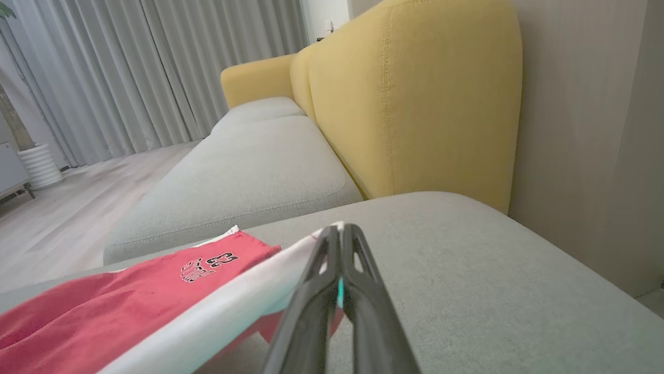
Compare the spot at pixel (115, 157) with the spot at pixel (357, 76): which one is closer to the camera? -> the spot at pixel (357, 76)
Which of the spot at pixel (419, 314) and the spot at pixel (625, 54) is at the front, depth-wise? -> the spot at pixel (419, 314)
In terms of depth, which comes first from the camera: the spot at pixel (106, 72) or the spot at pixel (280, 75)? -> the spot at pixel (280, 75)
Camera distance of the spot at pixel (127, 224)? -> 639 mm
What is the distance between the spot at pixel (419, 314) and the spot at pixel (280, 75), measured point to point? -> 2704 mm
